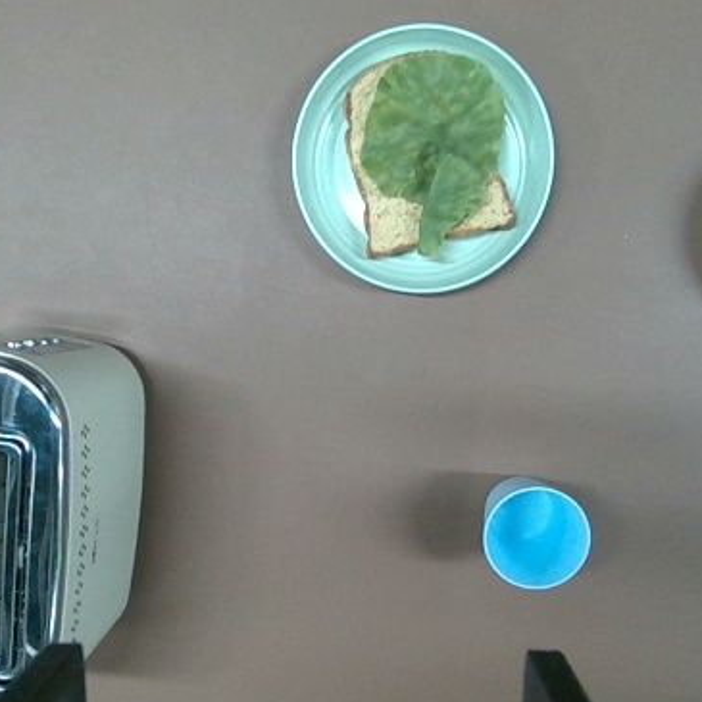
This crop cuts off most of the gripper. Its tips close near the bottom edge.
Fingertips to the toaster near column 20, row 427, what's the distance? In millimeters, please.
About 341 mm.

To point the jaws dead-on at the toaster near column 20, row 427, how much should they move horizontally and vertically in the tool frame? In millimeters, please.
Left 189 mm, up 26 mm.

